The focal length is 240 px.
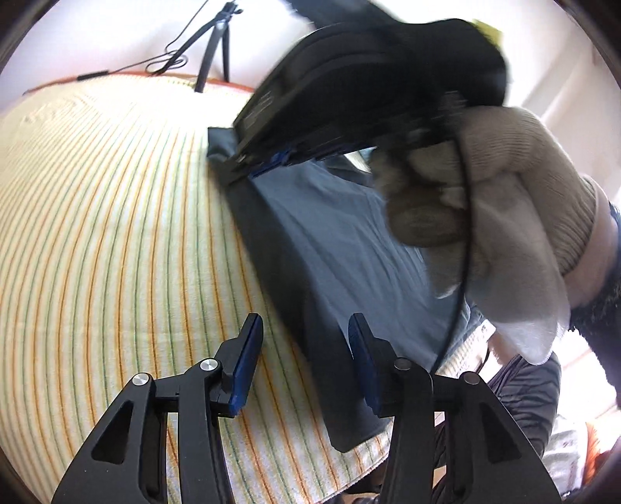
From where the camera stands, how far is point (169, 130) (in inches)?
8.58

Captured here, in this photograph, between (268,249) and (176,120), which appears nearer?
(268,249)

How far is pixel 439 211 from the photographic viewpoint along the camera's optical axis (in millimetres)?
96

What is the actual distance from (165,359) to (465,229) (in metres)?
0.161

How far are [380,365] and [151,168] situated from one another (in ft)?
0.749

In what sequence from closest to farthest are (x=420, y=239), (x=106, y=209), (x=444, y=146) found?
(x=444, y=146) → (x=420, y=239) → (x=106, y=209)

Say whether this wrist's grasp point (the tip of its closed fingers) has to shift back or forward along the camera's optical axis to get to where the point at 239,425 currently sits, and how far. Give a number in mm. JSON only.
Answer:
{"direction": "back", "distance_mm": 35}

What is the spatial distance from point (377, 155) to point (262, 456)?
16.3 centimetres

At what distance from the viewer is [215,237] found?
16.5 cm

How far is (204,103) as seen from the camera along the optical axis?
302 millimetres

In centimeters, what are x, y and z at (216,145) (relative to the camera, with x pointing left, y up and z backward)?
(8.9, 10.7, -20.6)

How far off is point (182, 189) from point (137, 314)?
0.114 meters

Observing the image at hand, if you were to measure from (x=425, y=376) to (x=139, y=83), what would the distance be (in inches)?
21.06

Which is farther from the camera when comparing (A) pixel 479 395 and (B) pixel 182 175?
(B) pixel 182 175

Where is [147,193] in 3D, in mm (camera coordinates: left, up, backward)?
(128, 49, -156)

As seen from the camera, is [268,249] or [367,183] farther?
[367,183]

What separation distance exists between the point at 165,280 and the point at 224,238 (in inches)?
2.26

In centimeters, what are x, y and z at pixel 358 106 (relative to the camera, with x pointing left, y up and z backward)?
(-2.0, 5.6, -7.6)

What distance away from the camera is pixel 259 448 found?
0.089m

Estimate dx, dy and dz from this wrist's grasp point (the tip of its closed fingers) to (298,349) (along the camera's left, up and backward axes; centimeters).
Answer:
(0.5, -2.6, -1.3)

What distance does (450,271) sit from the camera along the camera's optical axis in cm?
10.3

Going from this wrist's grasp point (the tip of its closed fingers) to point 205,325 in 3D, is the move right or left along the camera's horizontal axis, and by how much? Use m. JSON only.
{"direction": "left", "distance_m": 0.058}

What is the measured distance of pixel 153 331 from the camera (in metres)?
0.106

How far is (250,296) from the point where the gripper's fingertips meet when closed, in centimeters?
4.3

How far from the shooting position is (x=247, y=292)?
0.152 meters

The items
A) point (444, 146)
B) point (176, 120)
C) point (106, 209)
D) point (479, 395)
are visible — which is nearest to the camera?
point (479, 395)

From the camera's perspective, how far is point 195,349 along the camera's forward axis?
0.368 ft
